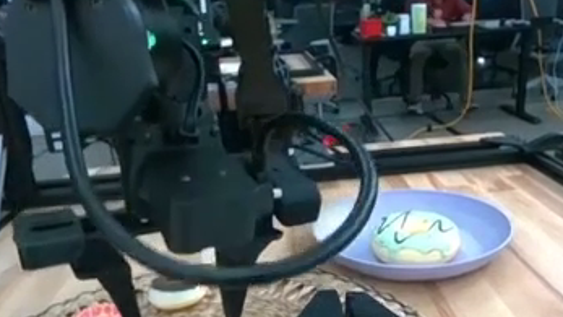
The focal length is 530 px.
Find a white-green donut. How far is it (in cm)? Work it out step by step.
Location: (414, 238)
Edges: (373, 237), (459, 237)
Span in pixels = 459 - 373 = 86 px
Actual span ≈ 7.9 cm
Depth = focal length * actual span / span in pixels = 530 * 7.9 / 86 = 48.7 cm
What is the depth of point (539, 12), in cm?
404.2
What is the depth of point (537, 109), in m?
4.282
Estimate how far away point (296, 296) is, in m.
0.458
